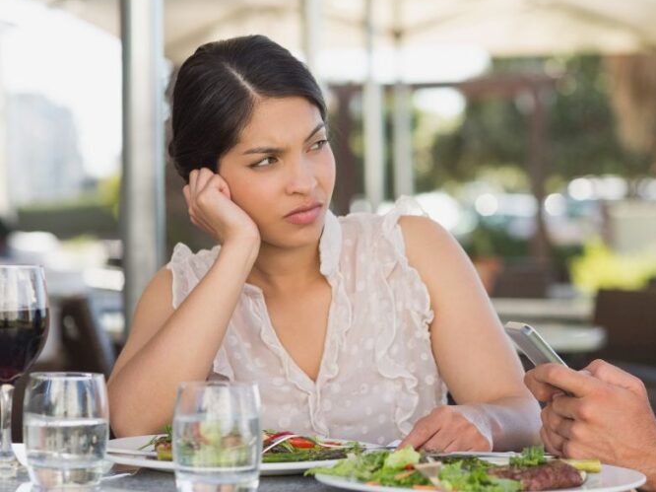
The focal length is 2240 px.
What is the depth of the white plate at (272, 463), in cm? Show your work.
Opposite edges: (107, 455), (345, 456)
Physical size ≈ 22.2 cm
Apparent size = sqrt((345 - 107)^2 + (456 - 455)^2) = 238 px
Distance from the camera = focal length * physical size / apparent size = 2240 * 22.2 / 238 = 208.9 cm
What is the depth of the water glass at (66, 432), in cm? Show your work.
Opposite edges: (66, 372), (66, 491)
Physical size ≈ 10.3 cm
Apparent size = 491 - 372 = 119 px
Distance from the camera = focal length * physical size / apparent size = 2240 * 10.3 / 119 = 193.9 cm
